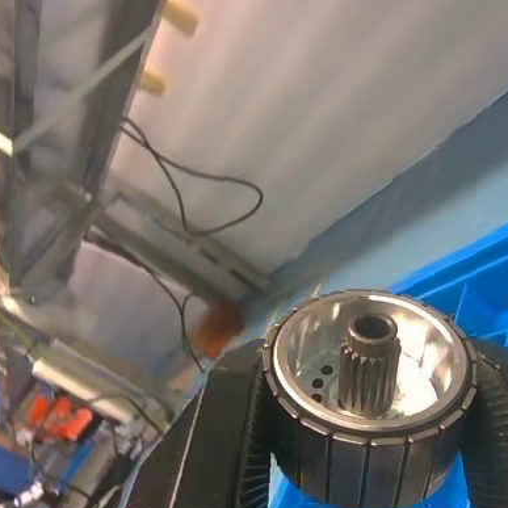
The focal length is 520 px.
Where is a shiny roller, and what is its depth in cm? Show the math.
Position in the image: (369, 407)
Edges: (273, 401), (471, 401)
Size in the image = 471 - 273 = 198 px
Actual size ≈ 3.0 cm
Distance from the camera = focal length * actual size / size in the image = 520 * 3.0 / 198 = 7.9 cm
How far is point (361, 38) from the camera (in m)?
0.637
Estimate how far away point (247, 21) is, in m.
0.677
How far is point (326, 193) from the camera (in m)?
0.869
